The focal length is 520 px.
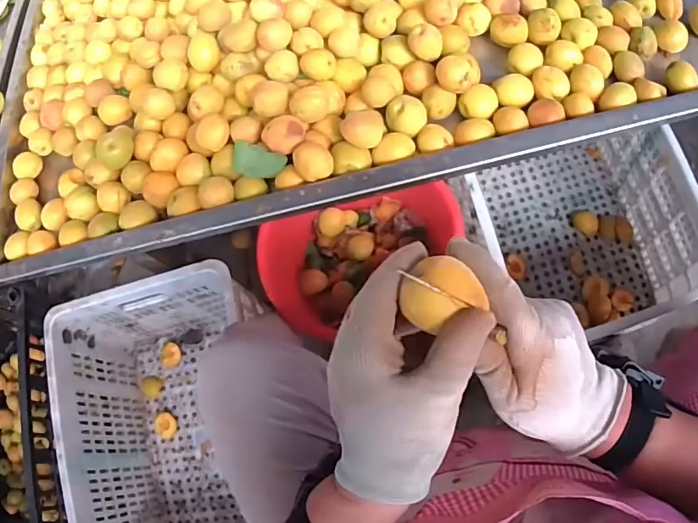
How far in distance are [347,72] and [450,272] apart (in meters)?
0.418

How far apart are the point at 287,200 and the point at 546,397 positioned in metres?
0.356

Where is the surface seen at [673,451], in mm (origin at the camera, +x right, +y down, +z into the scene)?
(222, 134, 288)

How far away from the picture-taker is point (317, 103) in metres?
0.566

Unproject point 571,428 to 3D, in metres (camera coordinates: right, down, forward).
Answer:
(0.140, 0.107, 0.296)

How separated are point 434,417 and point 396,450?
2.6 centimetres

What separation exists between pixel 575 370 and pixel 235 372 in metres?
0.300

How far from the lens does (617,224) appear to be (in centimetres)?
89.2

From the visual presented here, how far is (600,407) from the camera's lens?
0.986 feet

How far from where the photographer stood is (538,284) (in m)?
0.923

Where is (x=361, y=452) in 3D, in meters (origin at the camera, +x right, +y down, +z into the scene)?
(0.008, 0.101, 0.261)

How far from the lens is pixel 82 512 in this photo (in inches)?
26.40

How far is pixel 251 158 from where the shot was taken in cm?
58.1

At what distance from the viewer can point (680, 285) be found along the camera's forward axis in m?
0.749

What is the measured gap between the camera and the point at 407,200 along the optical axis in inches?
35.28

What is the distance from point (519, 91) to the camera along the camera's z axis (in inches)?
22.59
